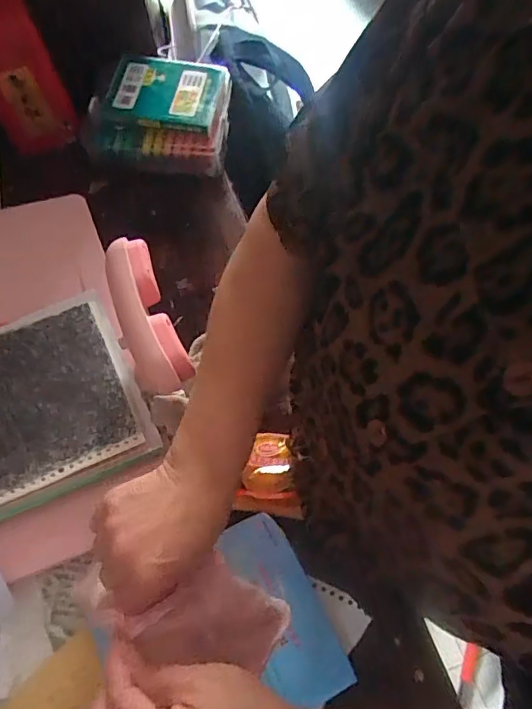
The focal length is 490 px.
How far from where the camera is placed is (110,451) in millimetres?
492

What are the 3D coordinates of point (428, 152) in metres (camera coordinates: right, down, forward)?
(0.074, -0.091, 0.222)

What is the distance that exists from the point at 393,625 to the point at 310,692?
0.099m

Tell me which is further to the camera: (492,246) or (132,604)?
(132,604)

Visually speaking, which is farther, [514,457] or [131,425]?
[131,425]

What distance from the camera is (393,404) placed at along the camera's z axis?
255 millimetres

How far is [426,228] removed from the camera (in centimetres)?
22.7

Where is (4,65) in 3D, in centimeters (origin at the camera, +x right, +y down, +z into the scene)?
(-32.7, -36.2, 61.7)

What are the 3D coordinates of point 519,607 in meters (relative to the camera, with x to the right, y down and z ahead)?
(0.117, 0.116, 0.226)

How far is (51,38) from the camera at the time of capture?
2.970ft

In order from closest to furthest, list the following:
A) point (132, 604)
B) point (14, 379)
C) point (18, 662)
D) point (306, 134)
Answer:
point (306, 134) → point (132, 604) → point (18, 662) → point (14, 379)

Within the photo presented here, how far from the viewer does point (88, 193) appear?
0.689m

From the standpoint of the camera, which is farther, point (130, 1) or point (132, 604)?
point (130, 1)

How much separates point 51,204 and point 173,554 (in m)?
0.519

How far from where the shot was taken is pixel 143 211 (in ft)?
2.234

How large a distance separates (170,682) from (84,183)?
24.06 inches

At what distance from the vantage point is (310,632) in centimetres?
48.0

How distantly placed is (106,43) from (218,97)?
0.444 metres

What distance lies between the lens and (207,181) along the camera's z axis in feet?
2.279

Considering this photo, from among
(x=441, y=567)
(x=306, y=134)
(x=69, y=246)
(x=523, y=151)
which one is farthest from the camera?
(x=69, y=246)

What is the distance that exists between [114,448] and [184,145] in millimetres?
417

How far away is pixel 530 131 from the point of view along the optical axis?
18.6cm

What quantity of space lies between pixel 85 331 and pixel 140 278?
11.6 cm
